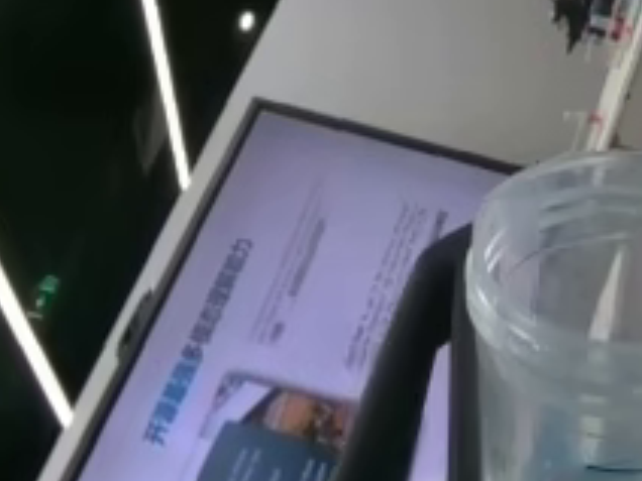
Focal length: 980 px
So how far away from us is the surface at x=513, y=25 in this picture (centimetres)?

423.1 cm

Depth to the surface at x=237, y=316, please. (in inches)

126.4 in

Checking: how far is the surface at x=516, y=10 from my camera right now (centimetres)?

427.7 cm

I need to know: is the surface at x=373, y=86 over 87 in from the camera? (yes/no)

yes

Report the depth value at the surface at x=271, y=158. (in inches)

139.6 in

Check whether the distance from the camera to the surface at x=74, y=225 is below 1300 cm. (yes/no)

yes

